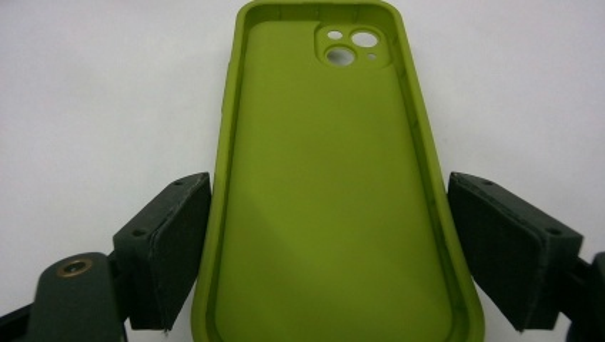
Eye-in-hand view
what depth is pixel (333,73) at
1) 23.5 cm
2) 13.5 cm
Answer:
2) 13.5 cm
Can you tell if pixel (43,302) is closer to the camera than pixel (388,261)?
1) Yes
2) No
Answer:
1) Yes
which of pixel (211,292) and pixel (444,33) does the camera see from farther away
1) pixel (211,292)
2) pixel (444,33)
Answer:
2) pixel (444,33)
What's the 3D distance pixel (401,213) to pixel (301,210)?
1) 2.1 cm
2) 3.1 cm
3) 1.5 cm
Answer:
2) 3.1 cm
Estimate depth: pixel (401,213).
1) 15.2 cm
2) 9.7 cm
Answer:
2) 9.7 cm
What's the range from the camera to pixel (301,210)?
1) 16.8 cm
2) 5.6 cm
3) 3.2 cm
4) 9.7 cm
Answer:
4) 9.7 cm
